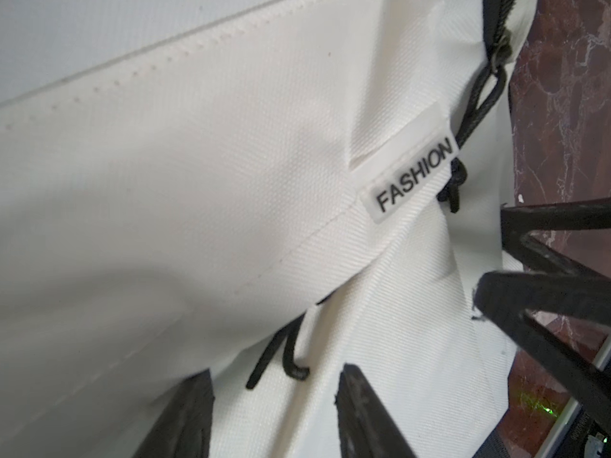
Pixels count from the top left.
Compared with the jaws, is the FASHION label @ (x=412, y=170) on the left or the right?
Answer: Pretty sure it's right.
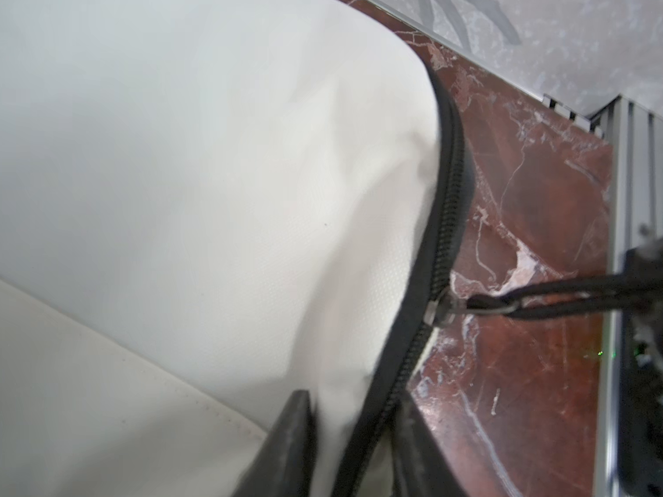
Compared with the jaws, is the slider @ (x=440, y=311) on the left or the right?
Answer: Pretty sure it's right.
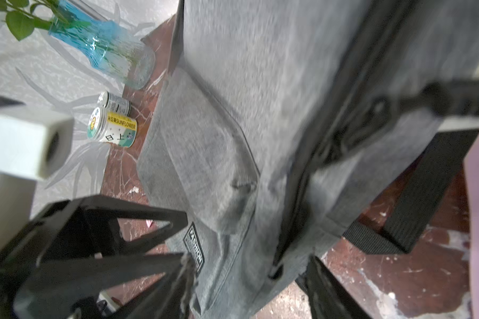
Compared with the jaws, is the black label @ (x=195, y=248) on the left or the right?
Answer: Pretty sure it's left.
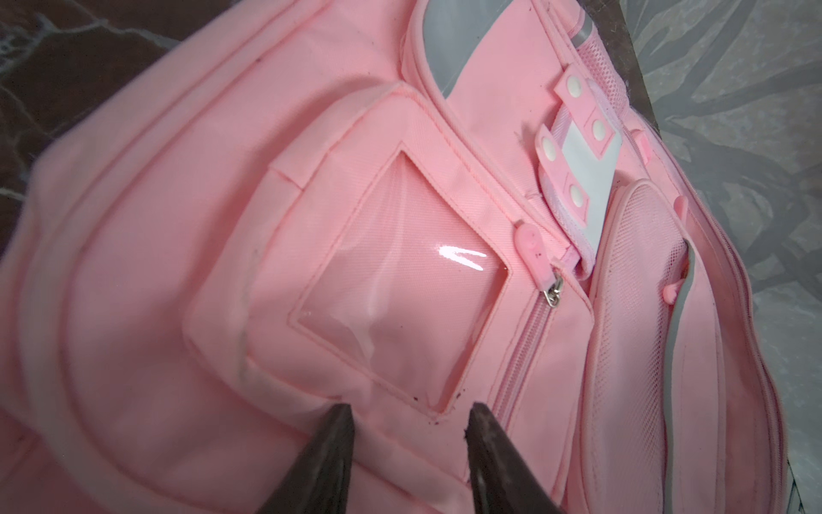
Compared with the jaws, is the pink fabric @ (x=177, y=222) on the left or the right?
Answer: Pretty sure it's left.
